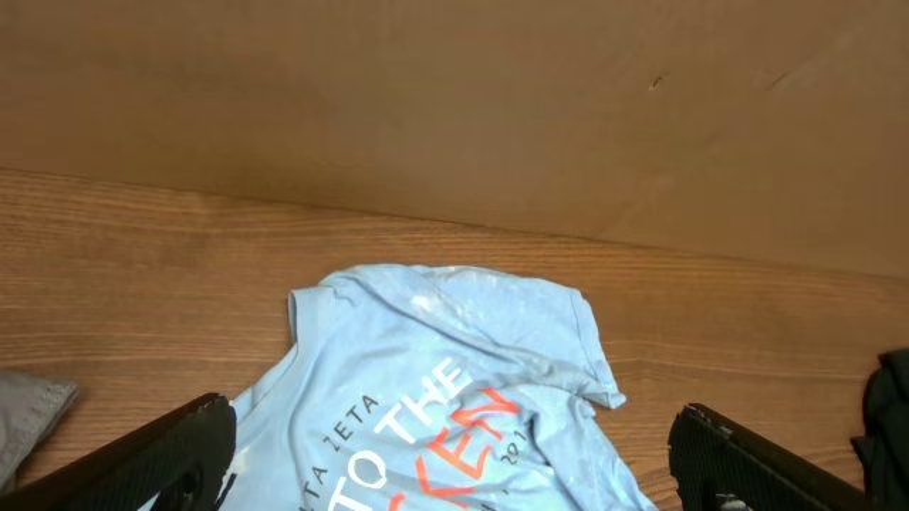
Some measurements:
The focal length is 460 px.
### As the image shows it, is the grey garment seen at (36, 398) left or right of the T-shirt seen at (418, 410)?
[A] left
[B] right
A

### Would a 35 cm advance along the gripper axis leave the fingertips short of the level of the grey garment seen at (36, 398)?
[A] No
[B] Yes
A

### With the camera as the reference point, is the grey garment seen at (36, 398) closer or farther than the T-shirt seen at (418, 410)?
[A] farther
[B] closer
B

